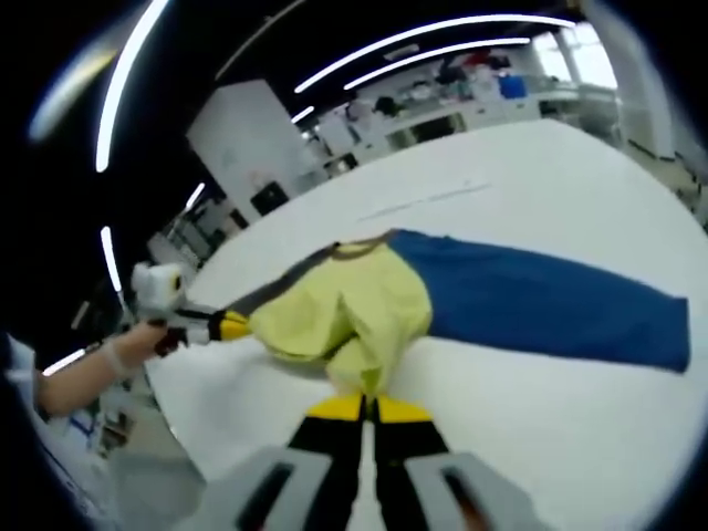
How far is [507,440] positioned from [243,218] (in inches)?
141.39

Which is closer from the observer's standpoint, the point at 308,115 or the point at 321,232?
the point at 321,232

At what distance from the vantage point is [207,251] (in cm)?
479.5

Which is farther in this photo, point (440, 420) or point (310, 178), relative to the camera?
point (310, 178)

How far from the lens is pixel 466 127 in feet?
5.371

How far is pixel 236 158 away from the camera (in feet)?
7.577

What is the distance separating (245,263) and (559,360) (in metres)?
0.876

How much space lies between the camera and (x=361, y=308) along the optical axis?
17.5cm

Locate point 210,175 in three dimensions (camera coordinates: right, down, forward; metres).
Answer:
(-2.224, -1.605, 2.518)

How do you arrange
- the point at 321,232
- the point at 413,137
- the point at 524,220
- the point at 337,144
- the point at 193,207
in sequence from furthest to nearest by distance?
the point at 193,207 > the point at 413,137 > the point at 337,144 > the point at 321,232 > the point at 524,220

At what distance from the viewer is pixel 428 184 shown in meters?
0.480

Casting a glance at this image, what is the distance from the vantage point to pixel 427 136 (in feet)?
8.425

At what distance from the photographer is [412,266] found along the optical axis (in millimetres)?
298

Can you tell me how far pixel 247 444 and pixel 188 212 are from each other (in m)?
5.911

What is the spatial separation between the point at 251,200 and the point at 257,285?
2.446 meters

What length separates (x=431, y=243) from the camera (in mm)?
311

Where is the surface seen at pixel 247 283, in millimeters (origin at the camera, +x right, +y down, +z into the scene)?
(-329, -8, 590)

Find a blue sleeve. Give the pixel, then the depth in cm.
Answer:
(542, 304), 16.9 cm
